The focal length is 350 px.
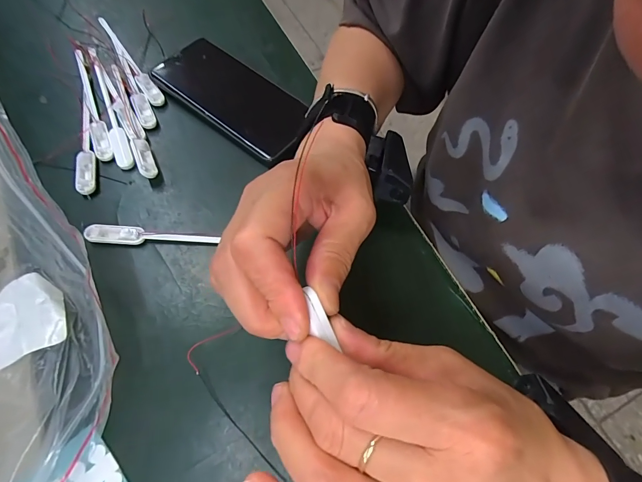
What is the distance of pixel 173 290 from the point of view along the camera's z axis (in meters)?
0.261

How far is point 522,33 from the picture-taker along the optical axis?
0.209 meters

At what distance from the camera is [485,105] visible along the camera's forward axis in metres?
0.249

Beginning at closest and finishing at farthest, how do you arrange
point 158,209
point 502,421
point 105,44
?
point 502,421 < point 158,209 < point 105,44

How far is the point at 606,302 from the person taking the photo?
0.711 ft

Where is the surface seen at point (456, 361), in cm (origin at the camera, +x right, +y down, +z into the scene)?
(6.2, 5.5, 15.9)

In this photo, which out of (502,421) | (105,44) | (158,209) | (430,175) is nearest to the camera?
(502,421)

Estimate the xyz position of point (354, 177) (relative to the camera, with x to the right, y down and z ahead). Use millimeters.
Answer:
(18, -35, 192)

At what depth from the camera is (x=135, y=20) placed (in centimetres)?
38.1

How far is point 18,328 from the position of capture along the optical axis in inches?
8.91

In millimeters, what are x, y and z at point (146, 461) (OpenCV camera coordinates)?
(-109, 138, 216)

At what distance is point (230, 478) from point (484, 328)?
20.3 cm

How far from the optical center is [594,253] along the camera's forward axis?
216mm

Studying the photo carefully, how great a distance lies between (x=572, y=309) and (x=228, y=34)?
0.410m

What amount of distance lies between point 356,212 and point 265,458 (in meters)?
0.167

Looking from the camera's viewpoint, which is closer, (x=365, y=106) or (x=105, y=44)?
(x=365, y=106)

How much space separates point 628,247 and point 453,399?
16.0 cm

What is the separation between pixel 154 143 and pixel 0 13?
0.261 metres

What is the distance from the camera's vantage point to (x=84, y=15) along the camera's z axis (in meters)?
0.384

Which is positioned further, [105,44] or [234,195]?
[105,44]

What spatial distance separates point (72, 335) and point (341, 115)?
0.234 meters

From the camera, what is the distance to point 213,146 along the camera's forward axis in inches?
12.62

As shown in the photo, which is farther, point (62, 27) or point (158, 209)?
point (62, 27)
